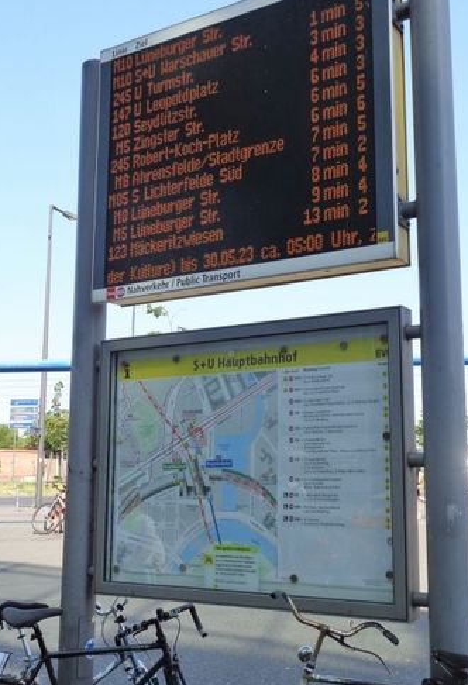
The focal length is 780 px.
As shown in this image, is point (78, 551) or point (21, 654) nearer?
point (78, 551)

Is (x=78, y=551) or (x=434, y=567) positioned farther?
(x=78, y=551)

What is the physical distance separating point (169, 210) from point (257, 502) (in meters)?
1.61

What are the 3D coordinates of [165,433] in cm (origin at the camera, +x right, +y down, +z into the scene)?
(-36, 47, 407)

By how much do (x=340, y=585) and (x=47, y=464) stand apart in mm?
57653

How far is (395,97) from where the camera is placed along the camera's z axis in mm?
3514

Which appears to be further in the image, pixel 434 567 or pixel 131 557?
pixel 131 557

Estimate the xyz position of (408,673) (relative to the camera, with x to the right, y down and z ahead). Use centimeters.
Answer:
(145, 276, 638)

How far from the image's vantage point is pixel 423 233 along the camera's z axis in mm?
3320

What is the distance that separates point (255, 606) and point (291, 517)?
0.47 meters

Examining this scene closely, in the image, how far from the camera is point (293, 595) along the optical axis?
3.50 metres

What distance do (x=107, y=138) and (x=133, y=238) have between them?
0.66 m

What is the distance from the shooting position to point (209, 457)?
3883 mm

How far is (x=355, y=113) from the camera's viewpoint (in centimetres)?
360

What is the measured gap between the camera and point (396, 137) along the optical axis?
3.47m

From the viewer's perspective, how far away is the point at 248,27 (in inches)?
161

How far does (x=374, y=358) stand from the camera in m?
3.45

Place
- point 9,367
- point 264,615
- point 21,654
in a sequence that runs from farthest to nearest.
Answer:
point 9,367 > point 264,615 > point 21,654

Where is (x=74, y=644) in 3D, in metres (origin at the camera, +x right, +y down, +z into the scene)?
(-0.84, 1.58, 4.05)

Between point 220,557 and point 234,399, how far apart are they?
30.3 inches

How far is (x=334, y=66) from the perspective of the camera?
3.72 meters

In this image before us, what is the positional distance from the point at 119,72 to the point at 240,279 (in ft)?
5.27

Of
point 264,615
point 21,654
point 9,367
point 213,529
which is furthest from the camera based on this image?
point 9,367
